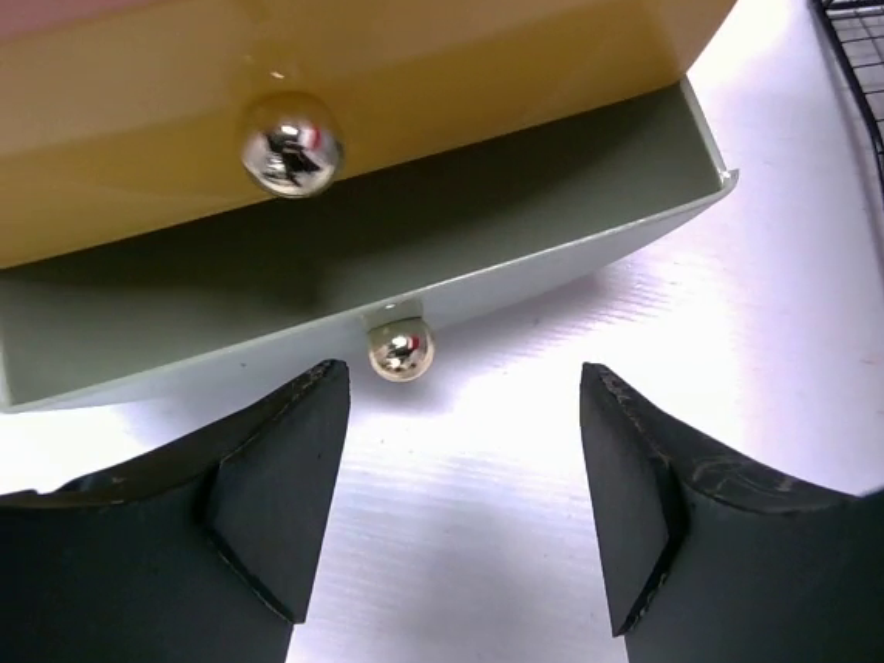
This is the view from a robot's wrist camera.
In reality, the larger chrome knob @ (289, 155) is 2.0 centimeters wide.
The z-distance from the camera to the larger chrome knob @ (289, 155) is 12.7 centimeters.
